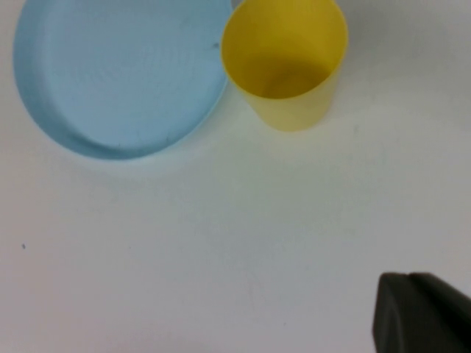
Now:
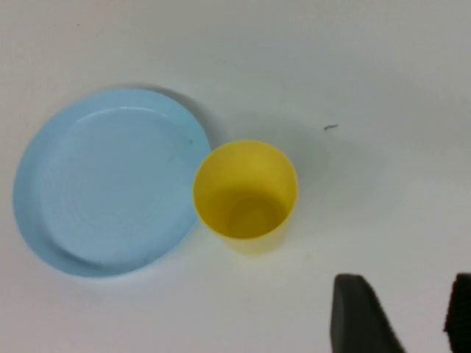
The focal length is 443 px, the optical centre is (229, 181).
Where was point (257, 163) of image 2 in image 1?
[298, 17]
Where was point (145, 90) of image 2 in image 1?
out of view
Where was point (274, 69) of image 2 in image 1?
out of view
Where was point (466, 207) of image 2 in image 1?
out of view
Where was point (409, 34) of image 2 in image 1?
out of view
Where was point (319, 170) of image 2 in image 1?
[367, 39]
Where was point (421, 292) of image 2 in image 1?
out of view
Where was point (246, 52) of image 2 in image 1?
out of view
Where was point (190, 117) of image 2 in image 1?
out of view
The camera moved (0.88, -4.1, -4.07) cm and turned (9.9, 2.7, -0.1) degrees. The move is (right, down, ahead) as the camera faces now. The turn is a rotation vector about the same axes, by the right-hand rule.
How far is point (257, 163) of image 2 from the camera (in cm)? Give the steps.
Same point in image 1: (298, 17)
Lens distortion: small
Corrected for the turn = (298, 17) rotated by (-9.9, -2.7, 0.1) degrees = (274, 100)
Disparity in y = 100 - 163 = -63 px
Pixels from centre = 100 - 181 = -81 px
Depth = (focal length · move down - pixels from centre · move ahead) / disparity = (443 · (-4.1) - (-81) · (-4.07)) / (-63) = (-1816.3 - 329.67) / (-63) = -2145.97 / (-63) = 34.1 cm
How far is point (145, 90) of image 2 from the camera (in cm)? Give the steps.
Same point in image 1: out of view, so can't triangulate
Depth ≈ 47.6 cm
